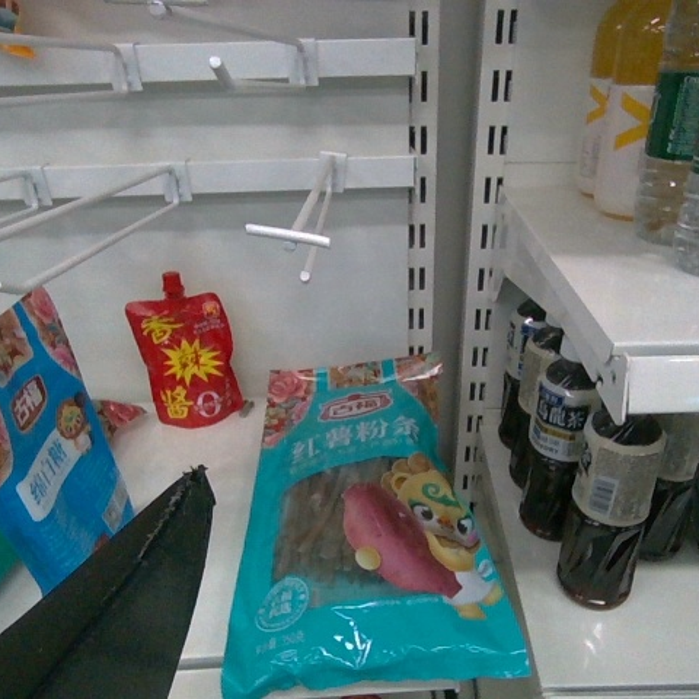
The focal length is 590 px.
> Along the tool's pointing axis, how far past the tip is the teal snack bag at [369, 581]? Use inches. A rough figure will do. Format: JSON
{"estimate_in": 8}
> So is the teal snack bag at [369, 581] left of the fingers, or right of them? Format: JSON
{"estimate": "left"}
